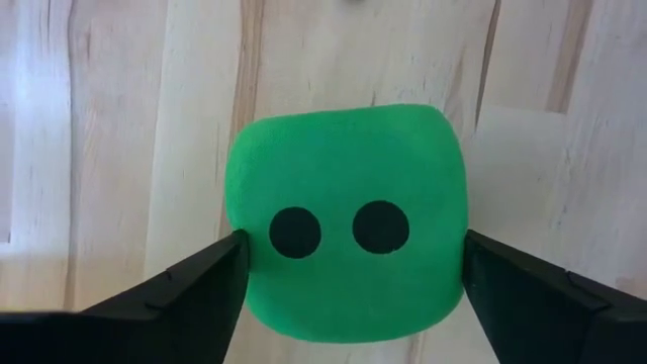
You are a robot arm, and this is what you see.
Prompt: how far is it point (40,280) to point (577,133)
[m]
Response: 0.321 m

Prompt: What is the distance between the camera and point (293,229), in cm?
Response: 10.2 cm

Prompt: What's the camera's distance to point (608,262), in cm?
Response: 17.2 cm

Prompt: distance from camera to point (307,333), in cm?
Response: 10.8 cm

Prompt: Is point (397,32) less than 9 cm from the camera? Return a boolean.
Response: False

